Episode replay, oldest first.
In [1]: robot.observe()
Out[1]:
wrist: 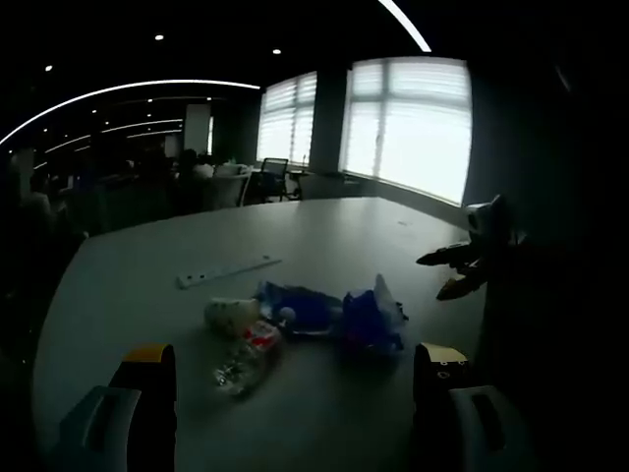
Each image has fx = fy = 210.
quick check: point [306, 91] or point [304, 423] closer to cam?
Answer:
point [304, 423]
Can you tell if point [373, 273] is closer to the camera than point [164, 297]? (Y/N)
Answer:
N
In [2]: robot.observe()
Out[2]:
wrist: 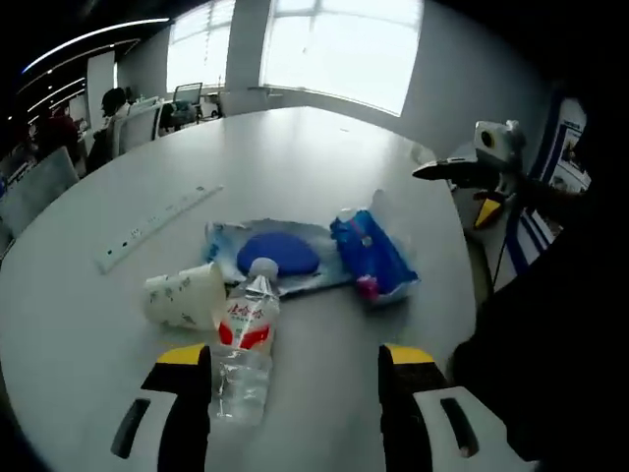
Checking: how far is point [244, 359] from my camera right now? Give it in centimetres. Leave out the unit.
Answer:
16.1
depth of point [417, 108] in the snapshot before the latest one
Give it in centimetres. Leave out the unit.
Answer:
155.6
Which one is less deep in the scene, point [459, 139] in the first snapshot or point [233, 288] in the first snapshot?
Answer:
point [233, 288] in the first snapshot
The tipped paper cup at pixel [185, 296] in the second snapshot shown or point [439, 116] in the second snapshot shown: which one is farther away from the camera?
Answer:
point [439, 116] in the second snapshot shown
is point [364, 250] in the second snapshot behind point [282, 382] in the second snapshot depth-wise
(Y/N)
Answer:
Y
